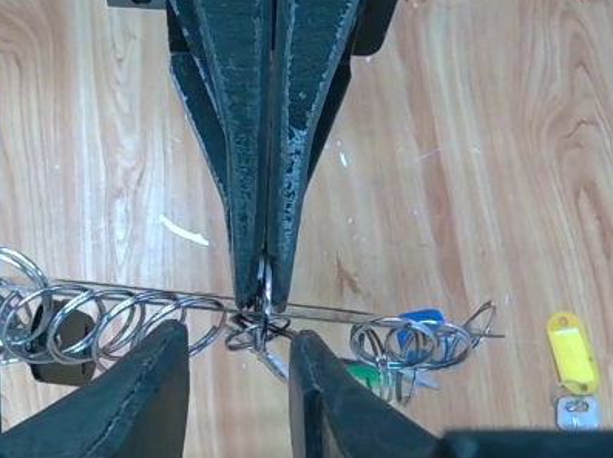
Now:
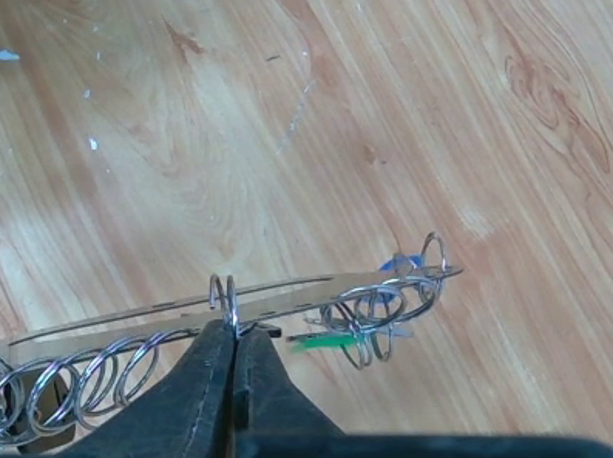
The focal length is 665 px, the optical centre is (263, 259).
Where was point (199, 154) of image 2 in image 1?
hidden
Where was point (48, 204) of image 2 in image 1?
hidden
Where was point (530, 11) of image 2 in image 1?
out of view
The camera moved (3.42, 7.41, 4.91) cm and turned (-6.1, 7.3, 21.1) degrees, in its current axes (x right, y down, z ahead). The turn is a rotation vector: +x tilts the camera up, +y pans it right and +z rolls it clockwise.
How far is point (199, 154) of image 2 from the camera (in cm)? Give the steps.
Same point in image 1: hidden, so can't triangulate
Estimated depth ≈ 33.7 cm
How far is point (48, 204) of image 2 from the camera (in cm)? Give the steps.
Same point in image 1: hidden, so can't triangulate
Estimated depth ≈ 32.6 cm
